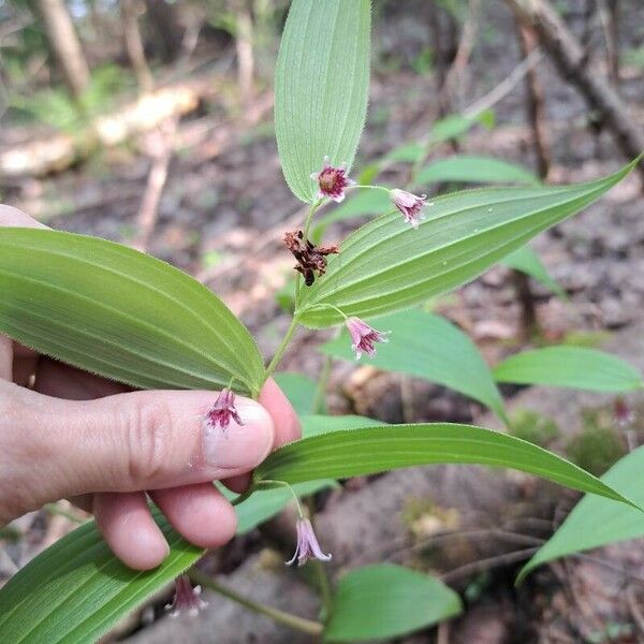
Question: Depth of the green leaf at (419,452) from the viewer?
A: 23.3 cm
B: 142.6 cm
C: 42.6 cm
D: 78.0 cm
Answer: A

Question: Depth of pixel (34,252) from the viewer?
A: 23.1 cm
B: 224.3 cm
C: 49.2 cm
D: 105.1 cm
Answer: A

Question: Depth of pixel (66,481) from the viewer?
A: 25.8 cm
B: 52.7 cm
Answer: A

